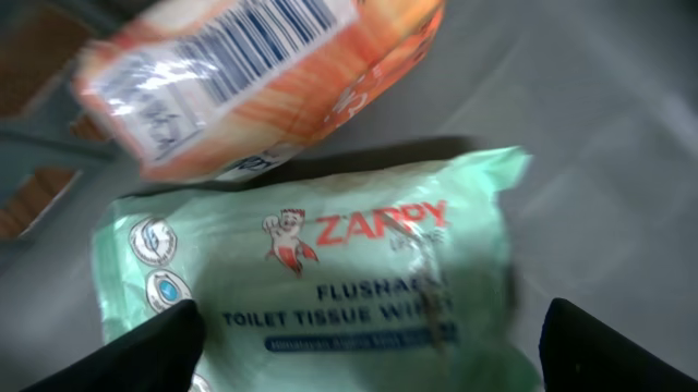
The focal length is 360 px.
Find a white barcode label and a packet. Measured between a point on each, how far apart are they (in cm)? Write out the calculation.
White barcode label: pixel (180, 82), depth ≈ 6.3 cm
Packet: pixel (229, 80), depth ≈ 6.3 cm
Difference in the image plane ≈ 0.9 cm
Depth difference = 6.3 − 6.3 = 0.0 cm
Total distance = √(difference in the image plane² + depth difference²) = √(0.9² + 0.0²) = 0.9 cm
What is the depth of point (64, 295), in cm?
11.8
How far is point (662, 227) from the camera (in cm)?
10.4
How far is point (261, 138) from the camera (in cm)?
7.1
